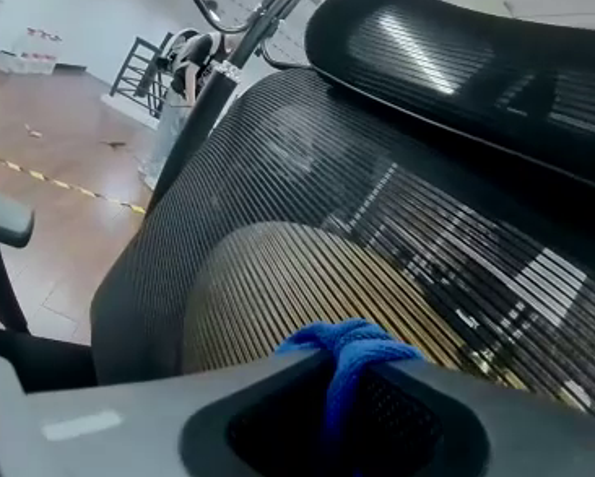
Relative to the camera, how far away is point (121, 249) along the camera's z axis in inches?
49.04

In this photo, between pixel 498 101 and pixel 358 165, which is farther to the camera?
pixel 358 165

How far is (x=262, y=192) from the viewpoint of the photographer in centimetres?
21.1

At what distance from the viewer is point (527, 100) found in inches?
3.18

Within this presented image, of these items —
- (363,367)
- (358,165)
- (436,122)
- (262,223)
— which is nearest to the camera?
(363,367)

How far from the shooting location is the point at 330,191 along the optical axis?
0.550 feet

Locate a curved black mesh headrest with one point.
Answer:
[553, 100]

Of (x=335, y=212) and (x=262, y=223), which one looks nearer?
(x=335, y=212)

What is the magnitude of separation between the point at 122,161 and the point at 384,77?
2.474m

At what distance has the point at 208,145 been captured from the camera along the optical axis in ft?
0.965

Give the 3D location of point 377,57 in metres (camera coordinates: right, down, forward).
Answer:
(0.061, -0.150, 0.165)

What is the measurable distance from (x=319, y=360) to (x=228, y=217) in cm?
16.7

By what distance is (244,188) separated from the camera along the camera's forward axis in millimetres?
228

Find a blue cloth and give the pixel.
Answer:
(345, 354)

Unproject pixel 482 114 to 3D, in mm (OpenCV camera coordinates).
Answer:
(98, -68, 100)

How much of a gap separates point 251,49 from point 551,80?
44.1 centimetres

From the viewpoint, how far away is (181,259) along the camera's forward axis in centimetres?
24.8

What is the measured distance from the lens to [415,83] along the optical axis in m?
0.138

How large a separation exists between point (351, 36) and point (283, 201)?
168 millimetres
